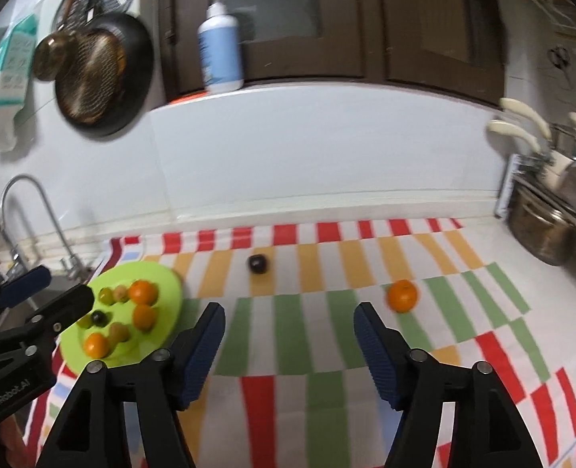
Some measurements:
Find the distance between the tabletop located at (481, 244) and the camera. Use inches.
Approximately 14.3 inches.
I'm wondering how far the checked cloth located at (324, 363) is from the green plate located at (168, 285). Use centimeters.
Approximately 23.6 centimeters.
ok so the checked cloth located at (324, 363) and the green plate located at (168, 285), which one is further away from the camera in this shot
The green plate.
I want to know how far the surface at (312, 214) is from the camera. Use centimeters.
Approximately 42.6 centimeters.
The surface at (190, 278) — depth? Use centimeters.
Approximately 35.4 centimeters.
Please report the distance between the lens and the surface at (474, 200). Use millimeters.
Approximately 426 millimeters.
